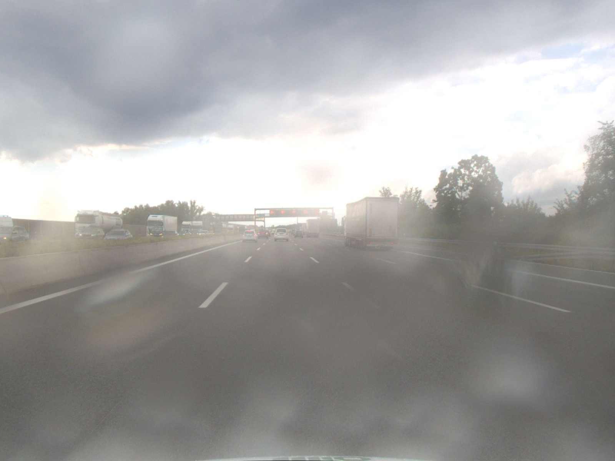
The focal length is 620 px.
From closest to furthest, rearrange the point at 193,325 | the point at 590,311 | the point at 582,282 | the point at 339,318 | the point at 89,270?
the point at 193,325 < the point at 339,318 < the point at 590,311 < the point at 582,282 < the point at 89,270

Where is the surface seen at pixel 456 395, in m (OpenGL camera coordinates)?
(1.40, -1.49, -5.93)

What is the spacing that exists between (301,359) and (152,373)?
5.71 feet

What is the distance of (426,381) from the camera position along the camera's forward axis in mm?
6353

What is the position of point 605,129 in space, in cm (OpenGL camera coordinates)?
(2514, 813, -5312)

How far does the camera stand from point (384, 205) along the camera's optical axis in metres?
47.0

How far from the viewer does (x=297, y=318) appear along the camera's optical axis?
1063cm

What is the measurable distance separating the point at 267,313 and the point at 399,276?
10074 millimetres

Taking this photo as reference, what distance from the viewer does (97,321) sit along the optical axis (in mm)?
10335

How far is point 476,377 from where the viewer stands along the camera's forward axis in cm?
653

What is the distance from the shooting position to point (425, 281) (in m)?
19.0

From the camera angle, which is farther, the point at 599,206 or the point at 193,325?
the point at 599,206

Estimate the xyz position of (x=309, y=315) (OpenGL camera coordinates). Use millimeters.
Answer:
(45, -1451, -11072)

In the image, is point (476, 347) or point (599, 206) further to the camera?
point (599, 206)

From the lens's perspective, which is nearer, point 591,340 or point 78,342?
point 78,342

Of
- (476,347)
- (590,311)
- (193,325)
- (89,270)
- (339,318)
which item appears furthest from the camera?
(89,270)

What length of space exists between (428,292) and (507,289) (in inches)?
102

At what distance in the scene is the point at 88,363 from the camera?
23.1ft

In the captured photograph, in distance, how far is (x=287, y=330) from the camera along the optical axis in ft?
31.0

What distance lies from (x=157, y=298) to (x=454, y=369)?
8468mm

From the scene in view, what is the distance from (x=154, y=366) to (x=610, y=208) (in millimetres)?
34277

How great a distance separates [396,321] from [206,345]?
375 centimetres

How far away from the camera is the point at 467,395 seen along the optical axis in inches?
230
